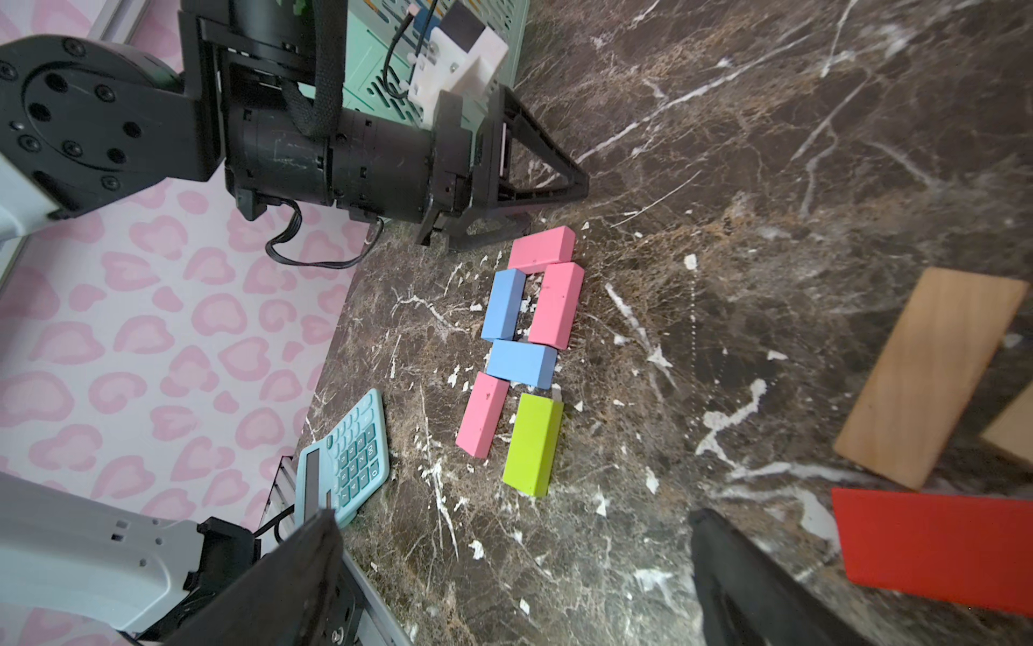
Input: With +z pointing forward from the camera, does the yellow-green block at (x=536, y=432) have the lesser z coordinate compared with the red block at (x=920, y=528)?
[a] no
[b] yes
Output: [a]
Input: Would sliding the yellow-green block at (x=536, y=432) a little rightward in the image bring it nearer to the red block at (x=920, y=528)?
[a] no
[b] yes
Output: [b]
